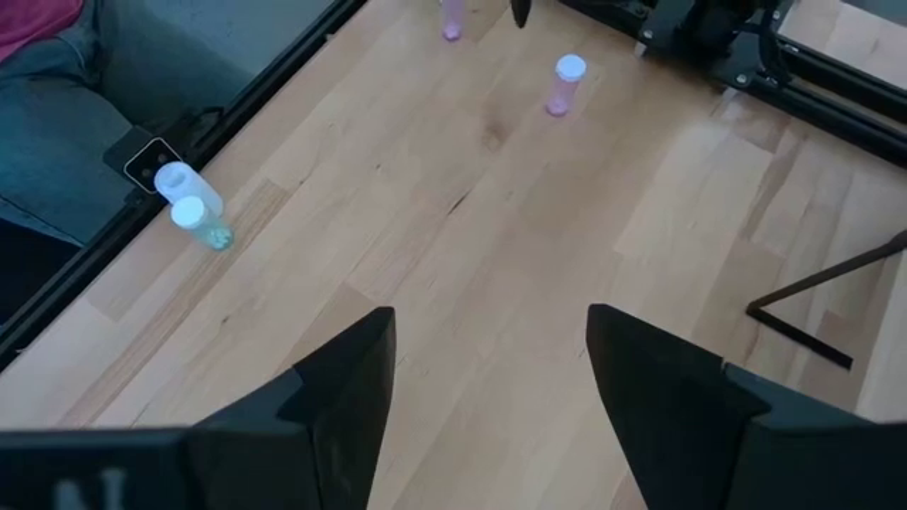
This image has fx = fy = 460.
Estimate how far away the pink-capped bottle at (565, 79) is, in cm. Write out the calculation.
Physical size ≈ 6.4 cm
Edges: (553, 115), (575, 55)
Apparent size = √((575 − 553)² + (115 − 55)²) = 64 px
Depth = focal length × physical size ÷ apparent size = 460 × 6.4 ÷ 64 = 46.0 cm
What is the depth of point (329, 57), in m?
0.51
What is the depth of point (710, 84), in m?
0.50
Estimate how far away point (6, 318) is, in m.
0.43
